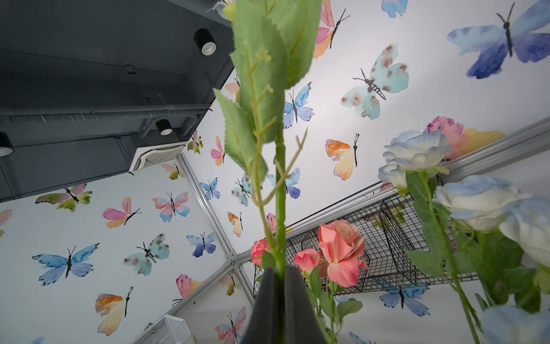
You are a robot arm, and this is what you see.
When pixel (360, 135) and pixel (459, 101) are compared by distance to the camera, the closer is pixel (459, 101).
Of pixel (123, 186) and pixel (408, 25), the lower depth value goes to pixel (408, 25).
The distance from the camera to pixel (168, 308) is 689 mm.
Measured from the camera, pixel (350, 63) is 463 mm away.
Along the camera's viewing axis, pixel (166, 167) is 885 mm out.
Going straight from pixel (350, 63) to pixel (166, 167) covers 835 mm.
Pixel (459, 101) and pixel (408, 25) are 173 mm apart.
